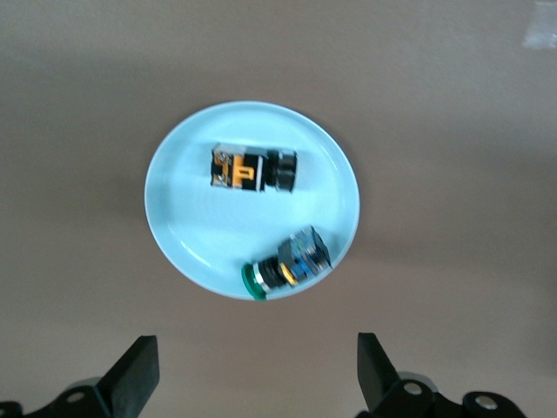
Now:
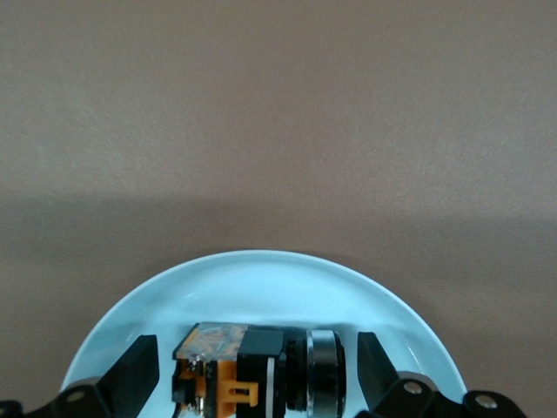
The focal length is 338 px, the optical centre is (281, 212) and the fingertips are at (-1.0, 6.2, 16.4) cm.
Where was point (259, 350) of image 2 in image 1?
[255, 153]
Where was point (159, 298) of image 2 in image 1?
[197, 127]
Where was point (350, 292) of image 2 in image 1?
[305, 132]
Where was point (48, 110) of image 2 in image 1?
out of view
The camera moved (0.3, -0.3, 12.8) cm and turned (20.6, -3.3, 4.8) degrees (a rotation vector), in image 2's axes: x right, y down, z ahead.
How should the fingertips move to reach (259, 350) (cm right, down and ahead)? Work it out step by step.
Same point in image 1: (255, 153)
Lens distortion: small
Corrected for the turn = (255, 153) rotated by (-20.6, 3.3, -4.8) degrees = (275, 277)
Shift in y = 277 - 350 = -73 px
Pixels from centre = 277 - 212 = 65 px
Depth = (focal length * move down - pixels from centre * move ahead) / shift = (338 * (-0.3) - 65 * 12.8) / (-73) = (-101.4 - 832) / (-73) = -933.4 / (-73) = 12.8 cm
Right of the camera = (x - centre x) * depth / focal length = (259 - 281) * 12.8 / 338 = -0.8 cm
Down from the camera = (y - centre y) * depth / focal length = (350 - 212) * 12.8 / 338 = 5.2 cm
From the fingertips = (right, down, depth) - fingertips = (-0.8, 5.2, 12.8) - (-1.0, 6.2, 16.4) = (0.2, -1.0, -3.6) cm
Is that point where the fingertips would close? maybe
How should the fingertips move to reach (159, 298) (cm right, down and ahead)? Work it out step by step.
Same point in image 1: (197, 127)
Lens distortion: small
Corrected for the turn = (197, 127) rotated by (-20.6, 3.3, -4.8) degrees = (218, 257)
Shift in x = 218 - 159 = 59 px
Pixels from centre = 218 - 281 = -63 px
Depth = (focal length * move right - pixels from centre * move ahead) / shift = (338 * 0.3 - (-63) * 12.8) / 59 = (101.4 - (-806.4)) / 59 = 907.8 / 59 = 15.4 cm
Right of the camera = (x - centre x) * depth / focal length = (159 - 281) * 15.4 / 338 = -5.6 cm
Down from the camera = (y - centre y) * depth / focal length = (298 - 212) * 15.4 / 338 = 3.9 cm
From the fingertips = (right, down, depth) - fingertips = (-5.6, 3.9, 15.4) - (-1.0, 6.2, 16.4) = (-4.6, -2.3, -1.0) cm
Is that point where the fingertips would close? no
